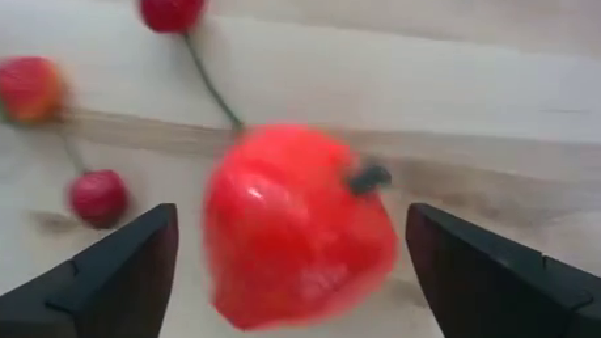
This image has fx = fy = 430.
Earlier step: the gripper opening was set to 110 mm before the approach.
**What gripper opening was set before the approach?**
The gripper opening was set to 110 mm.

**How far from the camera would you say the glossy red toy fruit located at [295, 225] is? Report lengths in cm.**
11.8

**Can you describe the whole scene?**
A large, glossy red object shaped like a fruit or pepper, with a dark stem, is in the middle of a light wooden surface. Cherry-like items with thin stems and a red and yellow fruit-like item are toward the upper left. Two black gripper fingers reach in from the lower left and lower right.

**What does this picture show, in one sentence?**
A shiny red fruit-like object sits between two dark gripper fingers above a pale wooden surface, with smaller red fruit-like items nearby.

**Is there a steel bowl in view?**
No, there is no steel bowl in view.

